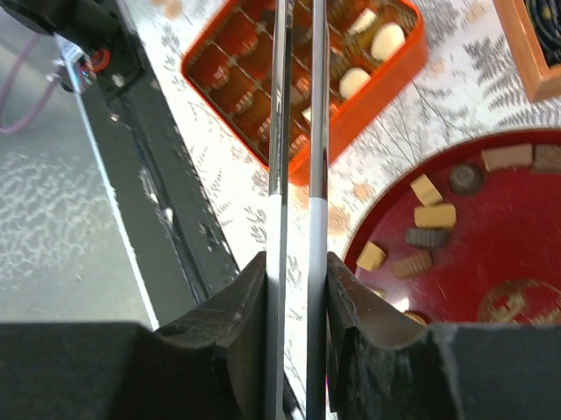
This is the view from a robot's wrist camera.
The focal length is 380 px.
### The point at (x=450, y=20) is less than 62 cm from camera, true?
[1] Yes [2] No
1

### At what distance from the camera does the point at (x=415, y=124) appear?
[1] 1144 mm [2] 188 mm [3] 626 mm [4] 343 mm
4

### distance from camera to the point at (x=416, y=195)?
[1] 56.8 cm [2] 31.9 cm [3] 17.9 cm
2

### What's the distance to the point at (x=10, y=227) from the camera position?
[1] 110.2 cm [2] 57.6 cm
2

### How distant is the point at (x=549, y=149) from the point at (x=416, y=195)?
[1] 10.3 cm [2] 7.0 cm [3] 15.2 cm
1

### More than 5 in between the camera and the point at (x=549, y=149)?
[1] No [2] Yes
2

